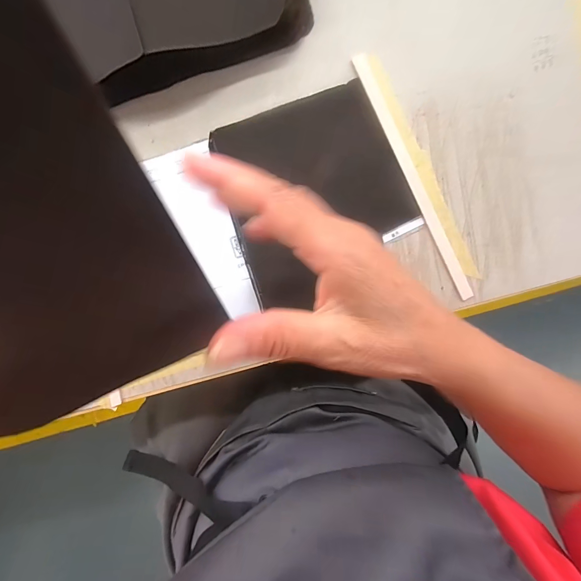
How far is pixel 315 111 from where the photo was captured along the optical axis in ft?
0.885

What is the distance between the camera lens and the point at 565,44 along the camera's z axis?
9.86 inches

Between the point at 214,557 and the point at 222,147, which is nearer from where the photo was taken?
the point at 214,557

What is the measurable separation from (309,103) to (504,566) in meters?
0.328

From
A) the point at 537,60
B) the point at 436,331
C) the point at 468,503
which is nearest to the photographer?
the point at 436,331

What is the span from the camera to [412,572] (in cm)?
17.4

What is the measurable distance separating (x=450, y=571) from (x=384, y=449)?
0.124 meters

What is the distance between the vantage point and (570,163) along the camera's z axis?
0.264 m

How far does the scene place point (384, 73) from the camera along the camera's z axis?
0.261 meters

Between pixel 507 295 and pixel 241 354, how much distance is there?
256 millimetres

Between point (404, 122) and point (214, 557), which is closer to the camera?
point (214, 557)

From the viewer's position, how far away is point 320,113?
0.885ft

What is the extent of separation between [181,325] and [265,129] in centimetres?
20.5

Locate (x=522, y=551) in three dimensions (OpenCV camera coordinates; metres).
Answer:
(0.132, 0.148, 0.182)

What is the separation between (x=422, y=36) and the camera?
0.260m

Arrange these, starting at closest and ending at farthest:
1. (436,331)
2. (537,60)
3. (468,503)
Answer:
1. (436,331)
2. (468,503)
3. (537,60)

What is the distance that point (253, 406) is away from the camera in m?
0.371

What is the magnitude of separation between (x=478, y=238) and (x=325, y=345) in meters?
0.205

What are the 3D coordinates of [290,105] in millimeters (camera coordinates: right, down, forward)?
(0, -155, 269)

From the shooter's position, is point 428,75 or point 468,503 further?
point 428,75

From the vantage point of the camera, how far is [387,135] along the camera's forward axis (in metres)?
0.266

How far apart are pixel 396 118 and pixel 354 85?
0.142 ft

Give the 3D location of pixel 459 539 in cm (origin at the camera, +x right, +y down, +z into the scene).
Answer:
(9.6, 14.1, 18.3)
